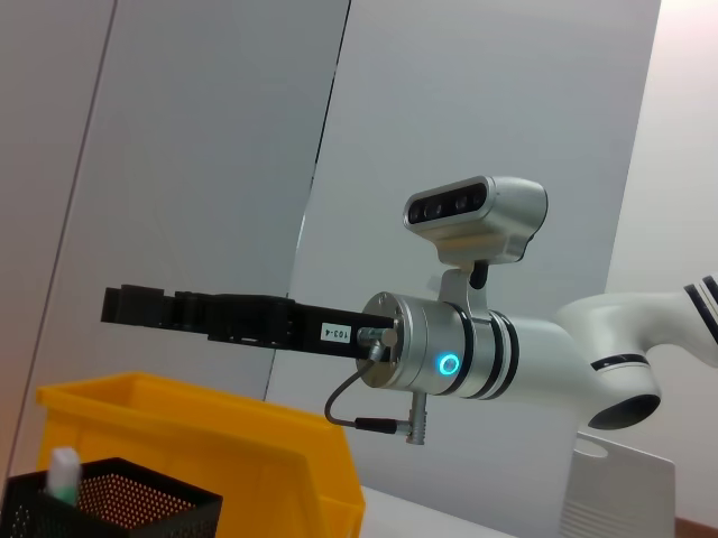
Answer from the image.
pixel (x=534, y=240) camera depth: 888 millimeters
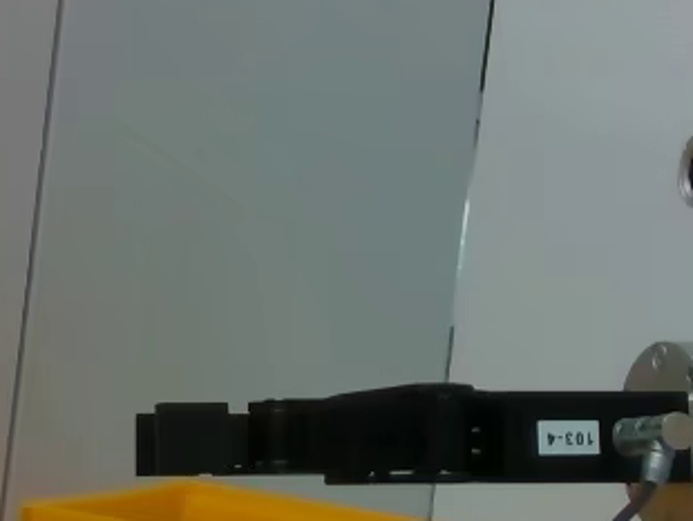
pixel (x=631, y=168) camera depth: 923 millimeters
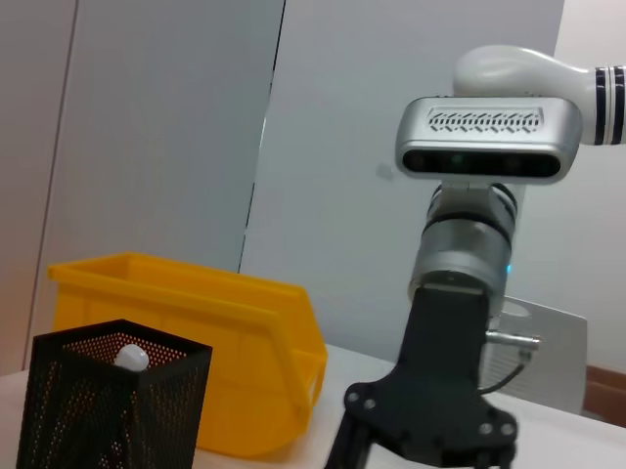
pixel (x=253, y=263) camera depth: 955 millimeters
